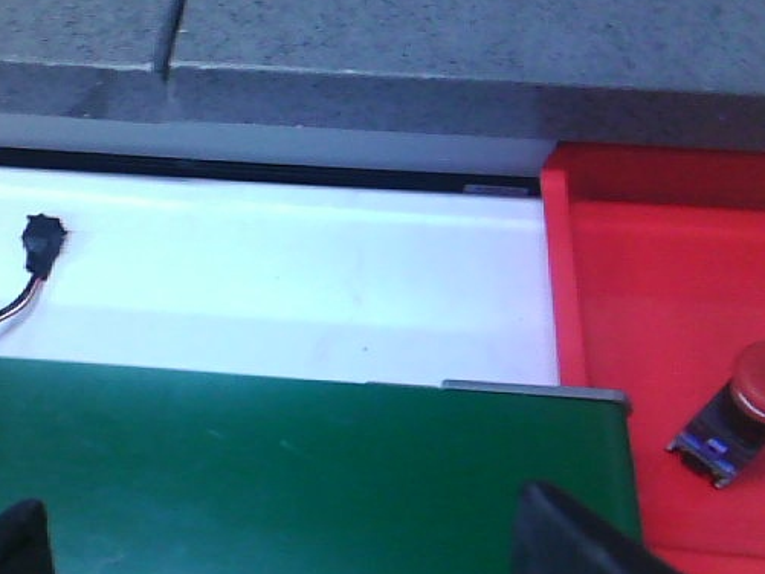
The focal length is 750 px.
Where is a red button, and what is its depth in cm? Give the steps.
Location: (748, 383)
Opposite edges: (749, 345), (749, 415)
Size in the image = 415 − 345 = 70 px
Actual size ≈ 2.9 cm
Distance from the camera = focal length × actual size / size in the image = 750 × 2.9 / 70 = 31.1 cm
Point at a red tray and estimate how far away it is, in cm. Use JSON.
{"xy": [657, 231], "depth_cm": 44.5}
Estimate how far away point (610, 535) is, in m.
0.096
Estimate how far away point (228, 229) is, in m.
0.461
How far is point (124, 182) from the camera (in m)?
0.484
